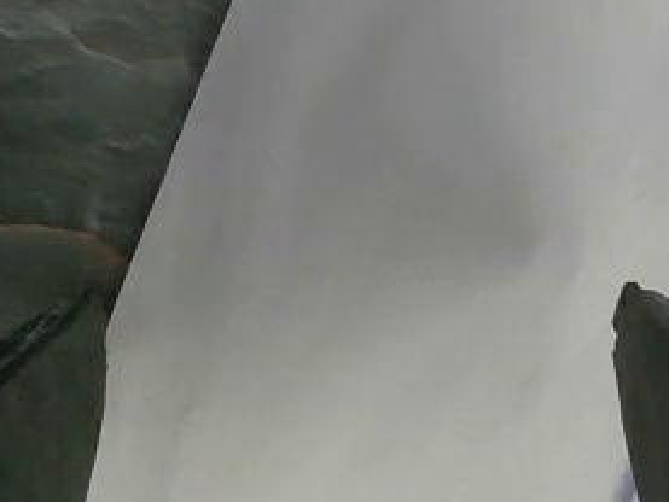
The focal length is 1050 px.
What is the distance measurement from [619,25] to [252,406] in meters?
0.081

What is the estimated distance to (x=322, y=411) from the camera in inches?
6.56

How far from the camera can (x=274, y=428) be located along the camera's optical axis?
166 mm

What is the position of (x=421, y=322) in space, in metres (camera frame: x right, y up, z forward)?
(0.014, -0.011, 0.164)

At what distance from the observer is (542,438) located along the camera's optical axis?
0.576 ft

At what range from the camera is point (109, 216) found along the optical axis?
0.150 metres

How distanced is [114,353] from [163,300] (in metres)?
0.011

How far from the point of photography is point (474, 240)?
16.1cm

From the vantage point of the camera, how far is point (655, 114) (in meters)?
0.159

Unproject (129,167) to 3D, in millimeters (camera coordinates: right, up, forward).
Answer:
(-29, 12, 148)

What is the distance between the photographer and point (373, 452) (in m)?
0.171

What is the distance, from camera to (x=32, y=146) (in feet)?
0.475

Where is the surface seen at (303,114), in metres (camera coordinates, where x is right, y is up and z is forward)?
(-0.004, 0.020, 0.150)

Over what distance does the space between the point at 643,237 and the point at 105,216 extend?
0.275 feet

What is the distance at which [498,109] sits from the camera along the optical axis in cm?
15.5

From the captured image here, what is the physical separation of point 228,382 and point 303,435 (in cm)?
1.5

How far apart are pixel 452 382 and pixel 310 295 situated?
2.8 cm
